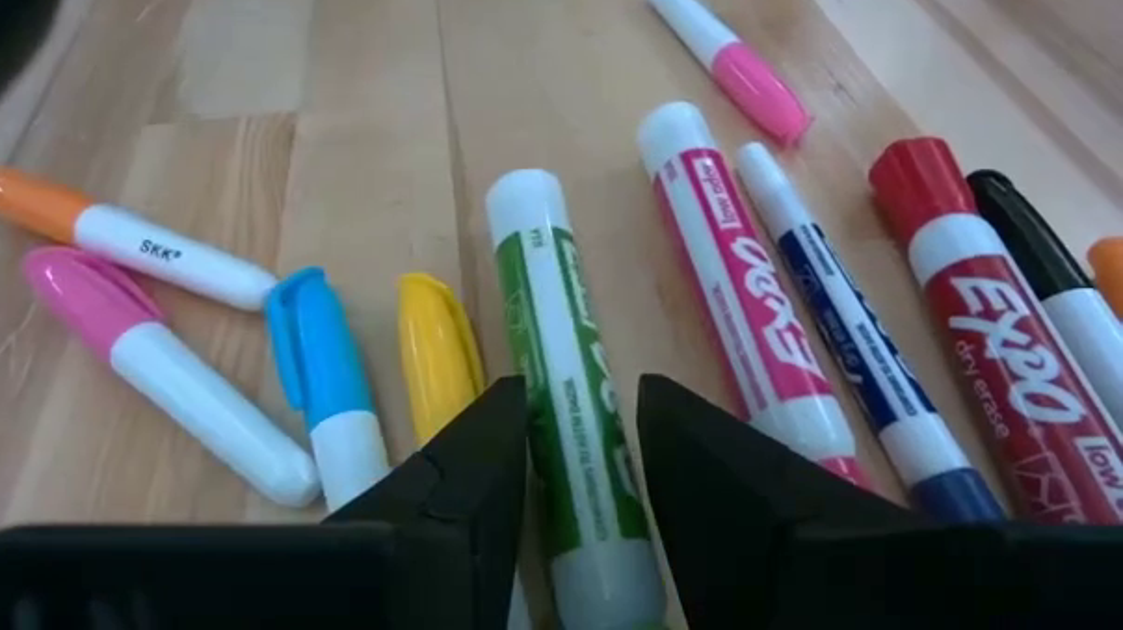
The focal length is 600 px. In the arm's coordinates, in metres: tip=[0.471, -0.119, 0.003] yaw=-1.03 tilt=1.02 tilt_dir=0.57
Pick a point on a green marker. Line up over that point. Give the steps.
Green marker: pixel (566, 426)
Where the gripper would land: (587, 406)
Error right in the image ≈ -0.004 m
Error up in the image ≈ -0.007 m
Image right, in the arm's axes = (cos(yaw), sin(yaw)) = (cos(-1.03), sin(-1.03)) = (0.515, -0.857)
Image up, in the arm's axes = (-sin(yaw), cos(yaw)) = (0.857, 0.515)
Move = error right × image right + error up × image up = -0.004 × (0.515, -0.857) + (-0.007) × (0.857, 0.515) = (-0.008, 0.000) m
New position = tip + move = (0.471, -0.119) + (-0.008, 0.000) = (0.463, -0.119) m
Distance to move = √((-0.008)² + 0.000²) = 0.008 m
Lined up before moving (within 0.02 m)? 0.008 < 0.02, so yes
